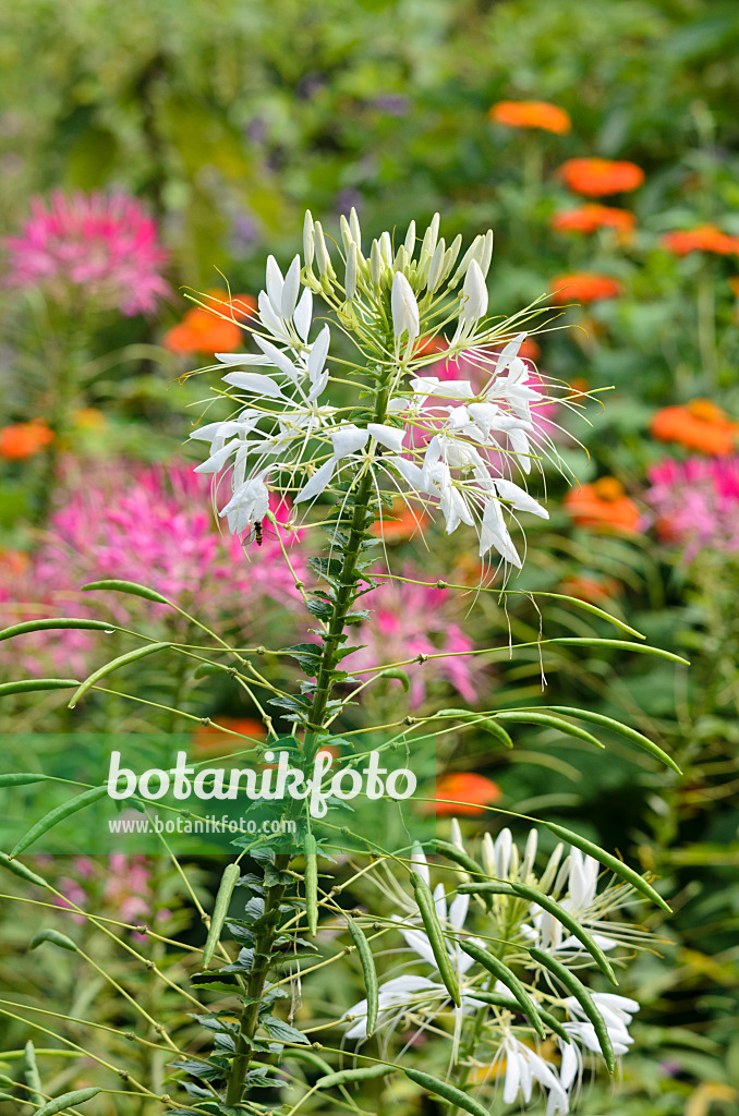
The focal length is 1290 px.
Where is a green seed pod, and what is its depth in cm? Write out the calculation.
Pixel: (435, 935)
Edges: (414, 872), (458, 1007)
Span in the image = √((458 − 414)² + (1007 − 872)²) = 142 px
Real span ≈ 5.2 cm
Depth = focal length × real span / span in the image = 1290 × 5.2 / 142 = 47.2 cm
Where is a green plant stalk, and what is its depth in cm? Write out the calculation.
Pixel: (310, 749)
Edges: (231, 1101), (387, 375)
Span in the image = √((387 − 231)² + (1101 − 375)²) = 743 px
Real span ≈ 31.0 cm
Depth = focal length × real span / span in the image = 1290 × 31.0 / 743 = 53.8 cm
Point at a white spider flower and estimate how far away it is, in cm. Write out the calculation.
Pixel: (416, 403)
Edges: (252, 329), (537, 460)
Span in the image = √((537 − 252)² + (460 − 329)²) = 314 px
Real span ≈ 12.8 cm
Depth = focal length × real span / span in the image = 1290 × 12.8 / 314 = 52.6 cm
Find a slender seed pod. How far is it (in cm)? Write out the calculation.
Pixel: (549, 910)
Edges: (460, 884), (617, 981)
Span in the image = √((617 − 460)² + (981 − 884)²) = 185 px
Real span ≈ 7.0 cm
Depth = focal length × real span / span in the image = 1290 × 7.0 / 185 = 48.8 cm
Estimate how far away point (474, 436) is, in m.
0.51
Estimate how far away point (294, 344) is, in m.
0.54
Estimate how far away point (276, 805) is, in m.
0.54
